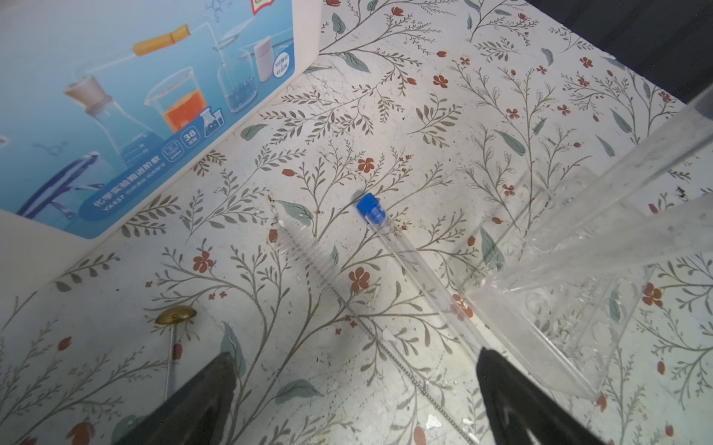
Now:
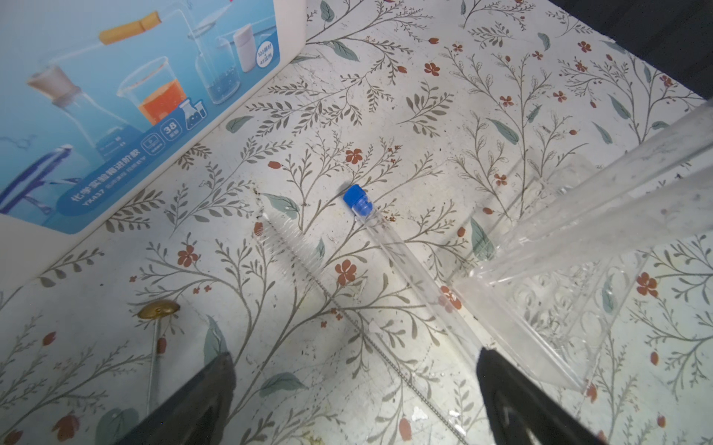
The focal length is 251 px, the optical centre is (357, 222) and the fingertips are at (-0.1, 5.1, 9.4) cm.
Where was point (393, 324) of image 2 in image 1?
[406, 332]
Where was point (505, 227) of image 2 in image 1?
[514, 237]
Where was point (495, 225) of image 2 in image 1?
[504, 234]
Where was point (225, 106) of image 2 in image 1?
[242, 114]
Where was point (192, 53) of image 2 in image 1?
[215, 63]
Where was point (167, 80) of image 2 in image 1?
[191, 89]
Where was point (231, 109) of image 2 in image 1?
[247, 117]
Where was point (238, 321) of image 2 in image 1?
[253, 328]
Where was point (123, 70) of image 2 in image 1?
[152, 80]
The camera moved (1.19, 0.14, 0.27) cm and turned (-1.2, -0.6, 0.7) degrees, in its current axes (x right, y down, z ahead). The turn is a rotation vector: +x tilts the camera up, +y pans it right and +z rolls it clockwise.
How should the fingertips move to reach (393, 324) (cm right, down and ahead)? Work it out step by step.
Match in image 1: (406, 332)
Lens distortion: small
Without the rotation = (406, 332) rotated by (1.2, 0.6, -0.7) degrees = (410, 325)
Shift in x = 410 - 393 = 17 px
Pixels from centre = 410 - 357 = 53 px
Depth = (focal length × move right - pixels from centre × move ahead) / shift = (251 × 1.19 - 53 × 0.27) / 17 = (298.69 - 14.31) / 17 = 284.38 / 17 = 16.7 cm
Right of the camera ≈ 2.4 cm
Down from the camera ≈ 6.4 cm
From the fingertips = (right, down, depth) - fingertips = (2.4, 6.4, 16.7) - (-0.1, 5.1, 9.4) = (2.5, 1.3, 7.3) cm
Between the fingers? no
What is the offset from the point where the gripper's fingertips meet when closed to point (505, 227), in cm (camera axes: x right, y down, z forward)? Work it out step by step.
Match in image 1: (514, 237)
Lens distortion: small
Without the rotation = (514, 237) rotated by (1.2, 0.6, -0.7) degrees = (518, 230)
Shift in x = 518 - 505 = 13 px
Pixels from centre = 518 - 357 = 161 px
Depth = (focal length × move right - pixels from centre × move ahead) / shift = (251 × 1.19 - 161 × 0.27) / 13 = (298.69 - 43.47) / 13 = 255.22 / 13 = 19.6 cm
Right of the camera = (x - centre x) × depth / focal length = (505 - 357) × 19.6 / 251 = 11.6 cm
Down from the camera = (y - centre y) × depth / focal length = (227 - 222) × 19.6 / 251 = 0.4 cm
From the fingertips = (right, down, depth) - fingertips = (11.6, 0.4, 19.6) - (-0.1, 5.1, 9.4) = (11.7, -4.7, 10.2) cm
Between the fingers? no
